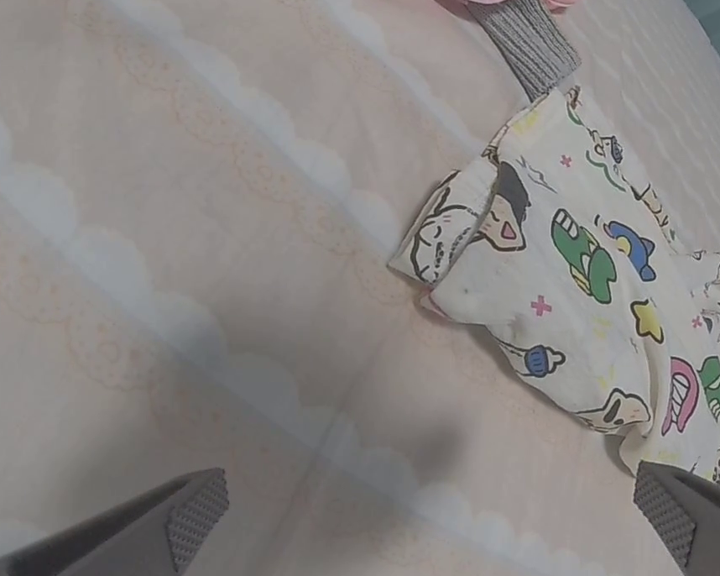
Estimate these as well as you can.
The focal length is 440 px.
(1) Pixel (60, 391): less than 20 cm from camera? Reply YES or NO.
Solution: YES
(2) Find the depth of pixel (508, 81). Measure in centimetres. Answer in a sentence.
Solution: In camera coordinates, pixel (508, 81) has a depth of 24.5 cm.
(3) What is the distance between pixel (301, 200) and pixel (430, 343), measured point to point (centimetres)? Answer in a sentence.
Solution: The distance separating pixel (301, 200) and pixel (430, 343) is roughly 7.5 cm.
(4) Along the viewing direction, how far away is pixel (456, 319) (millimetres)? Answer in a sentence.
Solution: Looking through the camera, pixel (456, 319) is about 165 mm away.
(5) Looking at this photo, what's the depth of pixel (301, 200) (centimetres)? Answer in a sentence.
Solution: Relative to the camera, pixel (301, 200) sits at a depth of 15.9 cm.
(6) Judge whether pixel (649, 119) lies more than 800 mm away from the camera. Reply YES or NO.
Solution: NO
